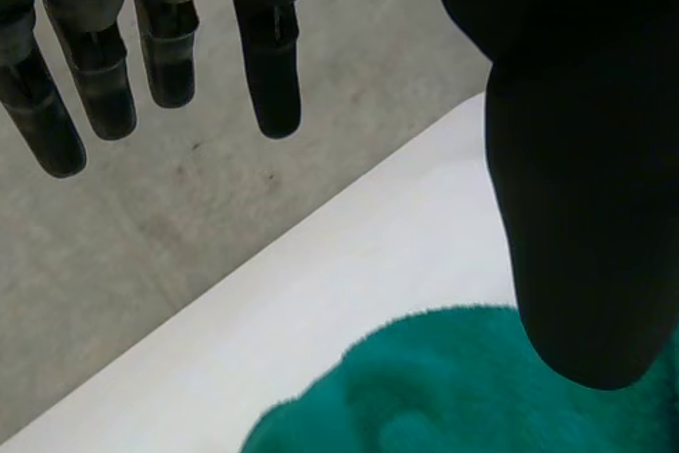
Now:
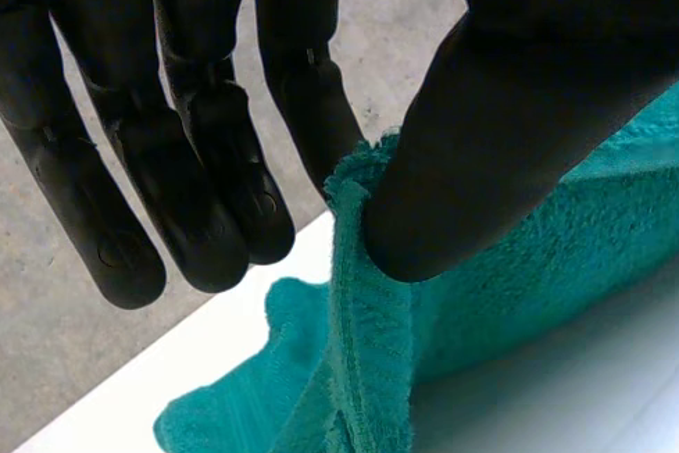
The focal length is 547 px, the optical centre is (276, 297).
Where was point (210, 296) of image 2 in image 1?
[102, 366]
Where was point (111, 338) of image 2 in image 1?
out of view
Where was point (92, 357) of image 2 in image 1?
out of view
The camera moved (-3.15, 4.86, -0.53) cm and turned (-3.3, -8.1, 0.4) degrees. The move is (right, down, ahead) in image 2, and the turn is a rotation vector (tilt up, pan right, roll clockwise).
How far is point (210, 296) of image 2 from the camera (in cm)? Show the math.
In image 1: (102, 366)
Lens distortion: small
Without the rotation = (102, 366) rotated by (3.3, 8.1, -0.4) degrees = (185, 333)
Disparity in y = 333 - 296 = 37 px
Pixels from centre = 333 - 297 = 36 px
Depth = (focal length × move down - pixels from centre × move ahead) / disparity = (547 × 4.86 - 36 × (-0.53)) / 37 = (2658.42 - (-19.08)) / 37 = 2677.5 / 37 = 72.4 cm
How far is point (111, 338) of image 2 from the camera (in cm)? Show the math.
In image 1: out of view, so can't triangulate
Estimated depth ≈ 68.7 cm
